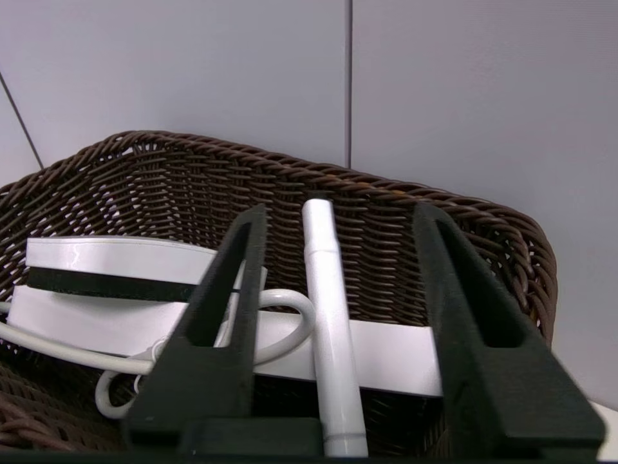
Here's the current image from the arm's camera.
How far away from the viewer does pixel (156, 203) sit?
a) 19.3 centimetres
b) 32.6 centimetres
b) 32.6 centimetres
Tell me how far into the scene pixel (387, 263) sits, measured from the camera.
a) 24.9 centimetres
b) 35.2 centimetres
a) 24.9 centimetres
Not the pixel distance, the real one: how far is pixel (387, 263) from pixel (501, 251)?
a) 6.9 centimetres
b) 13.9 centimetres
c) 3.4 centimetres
a) 6.9 centimetres
